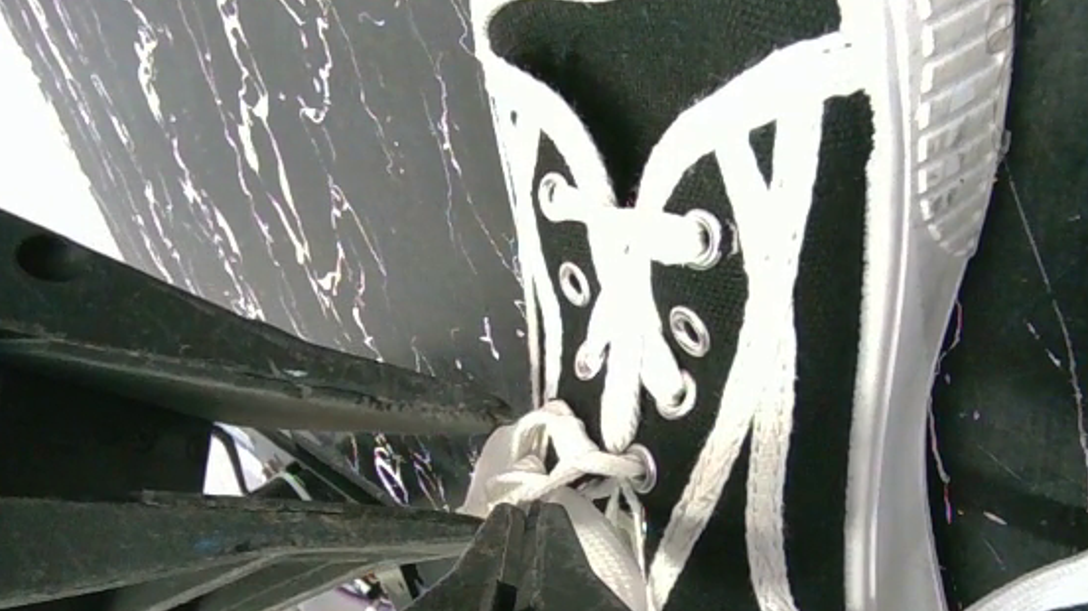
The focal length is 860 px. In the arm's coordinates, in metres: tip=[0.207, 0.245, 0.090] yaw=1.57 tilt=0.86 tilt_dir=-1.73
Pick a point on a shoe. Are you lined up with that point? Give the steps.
Shoe: pixel (746, 95)
Where the gripper would land if lowered vertically: (587, 480)
Gap right in the image: about 0.012 m
Gap up in the image: about 0.071 m
Image right, in the arm's axes = (cos(yaw), sin(yaw)) = (cos(1.57), sin(1.57)) = (0.001, 1.000)
Image up, in the arm's axes = (-sin(yaw), cos(yaw)) = (-1.000, 0.001)
Move = gap right * image right + gap up * image up = 0.012 * (0.001, 1.000) + 0.071 * (-1.000, 0.001) = (-0.071, 0.012) m
Goal = tip + move = (0.207, 0.245) + (-0.071, 0.012) = (0.136, 0.257) m
Length of the move = sqrt((-0.071)^2 + 0.012^2) = 0.072 m
Lined up (within 0.02 m)? 0.072 >= 0.02, so no
